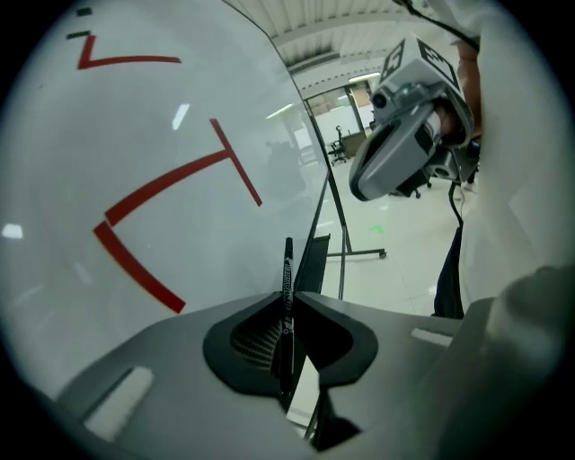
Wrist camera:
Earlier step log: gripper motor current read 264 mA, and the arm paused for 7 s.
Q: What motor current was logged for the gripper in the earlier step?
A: 264 mA
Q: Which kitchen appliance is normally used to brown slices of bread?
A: A toaster
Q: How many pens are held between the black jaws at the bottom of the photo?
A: Just one
Q: Is the thin black whiteboard marker near column 288, row 270 nearer than 20 cm to the camera or not? Answer yes or no.
A: yes
Q: How far into the scene is the point at column 349, row 266, counting from the camera?
A: around 115.1 cm
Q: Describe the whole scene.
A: A gripper with black jaws holds a slim dark pen next to a large glossy white board marked with red lines. On the right is another grey and white device with black-and-white square patterns on it. Behind them is a bright room with a pale floor and some chairs.
Q: At what distance from the camera does the point at column 293, row 214 appear?
A: around 26.0 cm
Q: what is distance between the point at column 383, row 214 and the thin black whiteboard marker near column 288, row 270
A: around 174.4 cm
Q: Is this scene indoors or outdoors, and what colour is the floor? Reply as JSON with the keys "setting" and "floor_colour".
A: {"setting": "indoors", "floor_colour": "white"}
